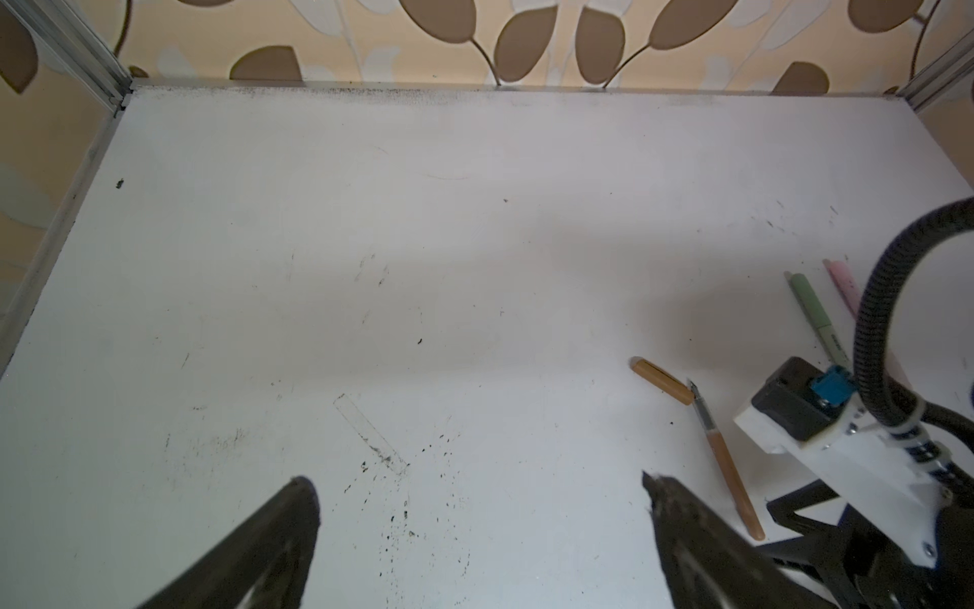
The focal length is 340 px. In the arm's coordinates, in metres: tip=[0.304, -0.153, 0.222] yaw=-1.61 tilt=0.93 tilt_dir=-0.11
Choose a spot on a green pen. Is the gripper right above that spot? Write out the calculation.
Green pen: at (816, 315)
Where the gripper would land: (457, 489)
Offset right in the image ≈ 0.377 m
Offset up in the image ≈ 0.152 m
Image right, in the arm's axes = (cos(yaw), sin(yaw)) = (cos(-1.61), sin(-1.61)) = (-0.039, -0.999)
Image up, in the arm's axes = (-sin(yaw), cos(yaw)) = (0.999, -0.039)
Move = offset right × image right + offset up × image up = 0.377 × (-0.039, -0.999) + 0.152 × (0.999, -0.039) = (0.137, -0.383) m
Goal = tip + move = (0.304, -0.153) + (0.137, -0.383) = (0.441, -0.536) m
Distance to move = √(0.137² + (-0.383)²) = 0.407 m
Lined up (within 0.02 m)? 0.407 ≥ 0.02, so no
